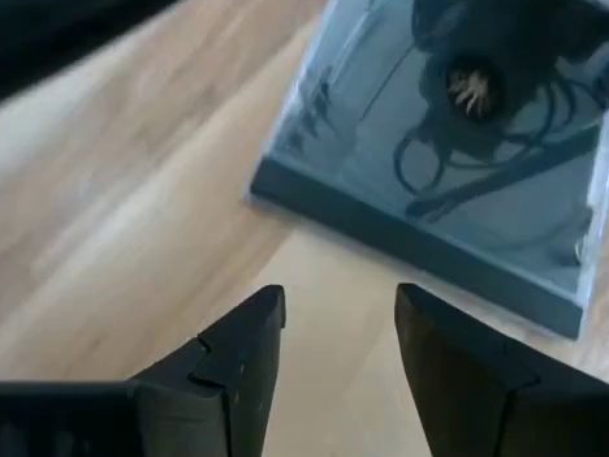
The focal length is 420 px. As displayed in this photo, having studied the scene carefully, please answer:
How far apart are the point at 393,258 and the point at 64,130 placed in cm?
11.2

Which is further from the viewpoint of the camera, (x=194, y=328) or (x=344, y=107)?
(x=344, y=107)

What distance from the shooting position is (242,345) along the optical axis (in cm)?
7.1

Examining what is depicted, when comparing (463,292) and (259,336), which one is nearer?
(259,336)

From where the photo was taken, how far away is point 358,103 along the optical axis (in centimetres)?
15.5

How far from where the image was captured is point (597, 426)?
4.2 cm

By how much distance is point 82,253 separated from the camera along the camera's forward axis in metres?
0.120

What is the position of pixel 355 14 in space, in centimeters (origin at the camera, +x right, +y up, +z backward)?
(2.0, 8.2, -16.2)

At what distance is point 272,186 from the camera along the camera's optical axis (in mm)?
140

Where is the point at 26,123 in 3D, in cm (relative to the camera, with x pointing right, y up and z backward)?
(-8.1, 3.1, -12.2)

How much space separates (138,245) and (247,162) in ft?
0.142

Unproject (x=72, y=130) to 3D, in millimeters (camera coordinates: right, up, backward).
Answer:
(-70, 29, -126)

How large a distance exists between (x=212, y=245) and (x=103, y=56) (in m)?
0.069

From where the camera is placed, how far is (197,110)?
138 millimetres

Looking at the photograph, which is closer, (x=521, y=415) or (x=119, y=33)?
(x=521, y=415)

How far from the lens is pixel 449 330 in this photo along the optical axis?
0.077 m

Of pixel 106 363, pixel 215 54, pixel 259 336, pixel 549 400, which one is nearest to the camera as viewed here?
pixel 549 400

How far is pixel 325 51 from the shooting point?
155 millimetres

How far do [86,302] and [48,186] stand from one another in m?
0.035

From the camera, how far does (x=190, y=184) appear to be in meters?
0.133

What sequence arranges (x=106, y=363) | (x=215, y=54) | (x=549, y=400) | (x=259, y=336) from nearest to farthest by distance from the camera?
(x=549, y=400) → (x=259, y=336) → (x=106, y=363) → (x=215, y=54)

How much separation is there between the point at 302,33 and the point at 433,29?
0.056 metres

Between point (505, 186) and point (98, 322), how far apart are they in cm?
15.2
